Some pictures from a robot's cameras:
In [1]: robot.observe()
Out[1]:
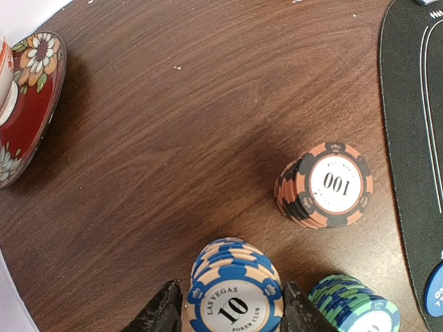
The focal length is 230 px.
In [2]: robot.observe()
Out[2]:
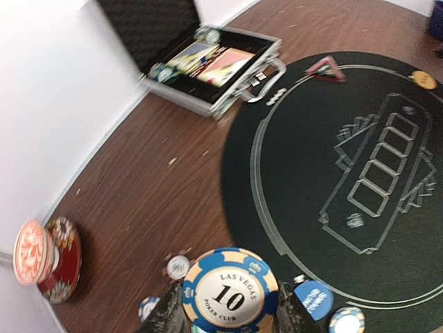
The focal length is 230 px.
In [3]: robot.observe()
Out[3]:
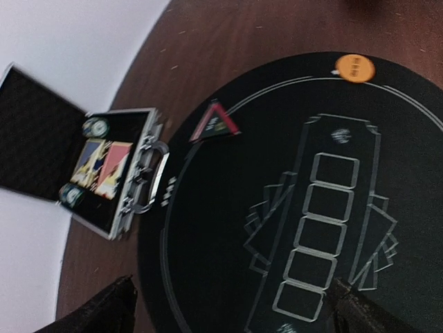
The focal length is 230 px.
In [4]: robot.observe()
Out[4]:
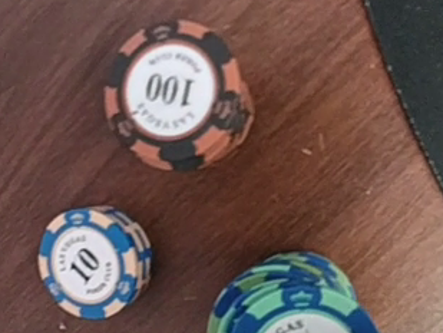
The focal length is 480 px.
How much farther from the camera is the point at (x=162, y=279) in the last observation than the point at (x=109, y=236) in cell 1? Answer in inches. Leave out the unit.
1.4
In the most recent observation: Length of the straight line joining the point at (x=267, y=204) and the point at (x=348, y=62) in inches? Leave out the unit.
2.2
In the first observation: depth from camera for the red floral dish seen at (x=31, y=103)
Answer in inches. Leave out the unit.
6.0
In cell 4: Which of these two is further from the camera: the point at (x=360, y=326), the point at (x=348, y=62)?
point at (x=348, y=62)
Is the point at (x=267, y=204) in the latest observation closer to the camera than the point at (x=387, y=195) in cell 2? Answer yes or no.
yes
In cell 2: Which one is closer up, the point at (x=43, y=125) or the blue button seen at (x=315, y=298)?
blue button seen at (x=315, y=298)
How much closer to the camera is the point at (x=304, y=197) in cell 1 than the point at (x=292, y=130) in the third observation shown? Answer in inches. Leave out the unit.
6.6
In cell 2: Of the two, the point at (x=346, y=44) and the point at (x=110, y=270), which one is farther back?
point at (x=346, y=44)
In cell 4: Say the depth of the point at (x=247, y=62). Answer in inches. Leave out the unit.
6.6
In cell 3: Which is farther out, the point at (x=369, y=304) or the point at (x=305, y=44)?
point at (x=305, y=44)
